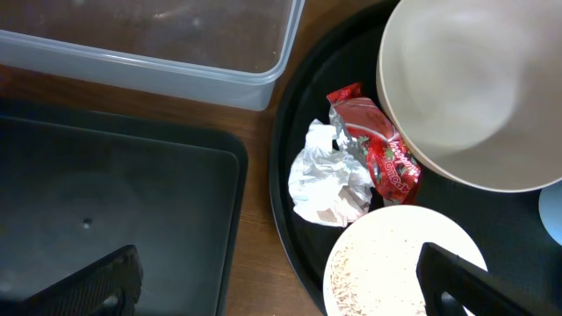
Which horizontal direction does the shallow black tray near <496, 216> take toward the red wrapper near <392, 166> in this image, right or left?
left
Would going 7 cm forward leave the gripper's fingertips short of the red wrapper?
yes
In this photo, would you say the red wrapper is down or up from the shallow black tray near <496, 216>?
up
